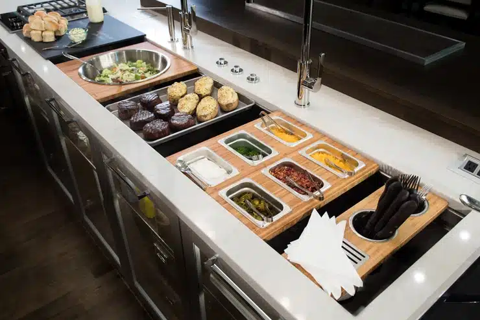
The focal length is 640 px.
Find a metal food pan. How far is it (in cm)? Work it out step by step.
Pixel: (189, 84)
Opposite edges: (111, 112), (254, 103)
Span in pixels = √((254 - 111)² + (112 - 103)²) = 143 px
Actual span ≈ 46.0 cm
Distance = focal length · actual span / span in pixels = 640 · 46.0 / 143 = 205.9 cm
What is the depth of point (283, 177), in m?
1.72
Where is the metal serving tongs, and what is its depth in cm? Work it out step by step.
Pixel: (275, 123)
Opposite edges: (260, 115), (301, 139)
Span in pixels = √((301 - 260)² + (139 - 115)²) = 48 px
Actual span ≈ 14.4 cm
Distance = focal length · actual span / span in pixels = 640 · 14.4 / 48 = 192.0 cm
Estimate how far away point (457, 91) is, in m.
1.88
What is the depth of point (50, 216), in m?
2.63
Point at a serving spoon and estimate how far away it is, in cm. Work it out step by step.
Pixel: (81, 61)
Opposite edges: (61, 52), (101, 71)
Span in pixels = √((101 - 61)² + (71 - 52)²) = 44 px
Actual span ≈ 15.8 cm
Distance = focal length · actual span / span in pixels = 640 · 15.8 / 44 = 229.8 cm
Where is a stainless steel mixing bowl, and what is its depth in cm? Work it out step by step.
Pixel: (123, 58)
Opposite edges: (78, 69), (168, 58)
Span in pixels = √((168 - 78)² + (69 - 58)²) = 91 px
Actual span ≈ 33.7 cm
Distance = focal length · actual span / span in pixels = 640 · 33.7 / 91 = 237.0 cm
